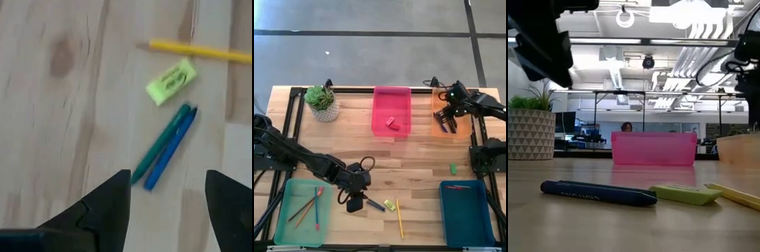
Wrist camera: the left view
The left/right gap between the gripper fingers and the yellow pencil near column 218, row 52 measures 0.058m to the right.
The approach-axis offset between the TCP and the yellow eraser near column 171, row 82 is 0.131m.
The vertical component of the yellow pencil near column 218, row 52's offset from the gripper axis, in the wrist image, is 0.053m up.
